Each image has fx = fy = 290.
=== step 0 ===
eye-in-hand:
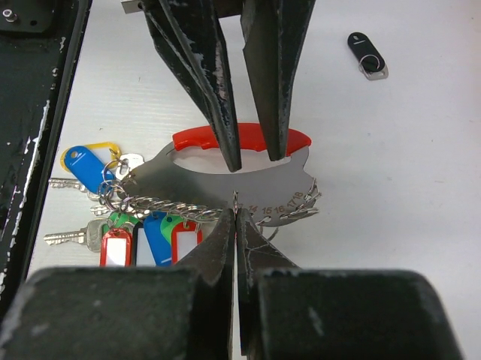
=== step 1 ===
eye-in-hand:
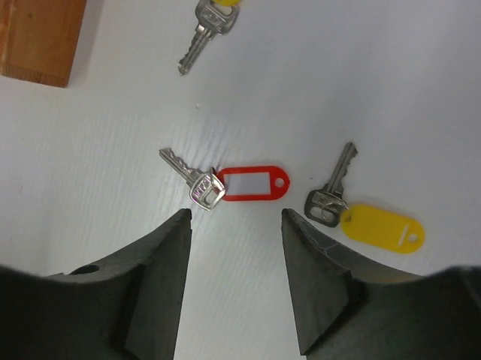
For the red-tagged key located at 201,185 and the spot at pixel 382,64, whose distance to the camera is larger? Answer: The red-tagged key located at 201,185
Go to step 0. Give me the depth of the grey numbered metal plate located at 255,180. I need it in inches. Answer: 8.9 inches
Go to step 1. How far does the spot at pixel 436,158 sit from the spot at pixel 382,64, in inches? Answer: 2.4 inches
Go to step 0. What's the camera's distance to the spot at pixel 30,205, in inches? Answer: 8.9 inches
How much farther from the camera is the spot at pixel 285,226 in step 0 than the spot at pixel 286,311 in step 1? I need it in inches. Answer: 1.3 inches
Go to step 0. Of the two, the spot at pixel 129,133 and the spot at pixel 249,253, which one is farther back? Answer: The spot at pixel 129,133
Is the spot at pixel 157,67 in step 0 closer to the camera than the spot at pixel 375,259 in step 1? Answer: Nope
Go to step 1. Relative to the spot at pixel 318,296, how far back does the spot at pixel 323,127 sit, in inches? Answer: 4.1 inches
